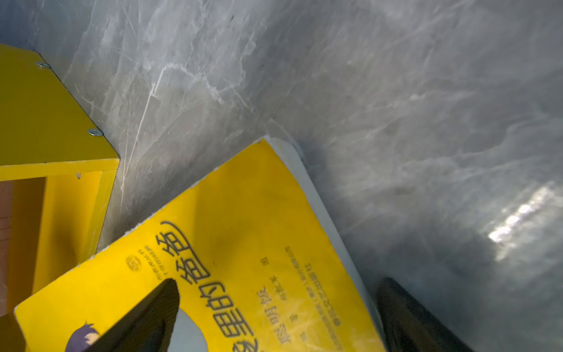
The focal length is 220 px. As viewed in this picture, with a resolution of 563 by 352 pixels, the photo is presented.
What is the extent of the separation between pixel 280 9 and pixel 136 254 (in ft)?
0.463

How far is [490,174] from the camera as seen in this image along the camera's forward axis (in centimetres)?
7.8

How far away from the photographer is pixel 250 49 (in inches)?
4.50

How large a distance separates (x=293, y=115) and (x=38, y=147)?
0.187 metres

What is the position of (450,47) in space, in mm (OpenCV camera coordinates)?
(61, -43, 77)

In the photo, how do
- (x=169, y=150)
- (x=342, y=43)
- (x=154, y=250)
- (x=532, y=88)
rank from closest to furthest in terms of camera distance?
(x=532, y=88)
(x=342, y=43)
(x=154, y=250)
(x=169, y=150)

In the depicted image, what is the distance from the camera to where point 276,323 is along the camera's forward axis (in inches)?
3.94

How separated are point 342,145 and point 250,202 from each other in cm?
4.8

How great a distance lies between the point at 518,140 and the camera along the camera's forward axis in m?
0.073

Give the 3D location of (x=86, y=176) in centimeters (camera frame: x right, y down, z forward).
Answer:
(-18.0, 0.0, 19.6)

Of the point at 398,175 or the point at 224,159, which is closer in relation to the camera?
the point at 398,175

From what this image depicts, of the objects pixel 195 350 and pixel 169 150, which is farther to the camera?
pixel 169 150

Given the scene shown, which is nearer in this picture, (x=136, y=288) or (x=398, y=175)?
(x=398, y=175)

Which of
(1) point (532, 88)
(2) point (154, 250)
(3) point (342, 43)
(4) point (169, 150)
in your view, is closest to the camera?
(1) point (532, 88)

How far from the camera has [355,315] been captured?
91 mm

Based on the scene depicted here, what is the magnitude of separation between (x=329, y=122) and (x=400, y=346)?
3.42 inches

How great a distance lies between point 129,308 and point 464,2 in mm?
202

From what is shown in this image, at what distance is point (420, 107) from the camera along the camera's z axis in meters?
0.084

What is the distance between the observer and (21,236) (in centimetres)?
31.6

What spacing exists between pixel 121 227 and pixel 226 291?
156 mm

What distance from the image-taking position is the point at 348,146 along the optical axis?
0.322 feet

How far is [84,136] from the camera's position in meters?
0.184

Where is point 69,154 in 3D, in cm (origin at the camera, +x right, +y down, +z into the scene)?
(-16.3, -1.6, 16.1)
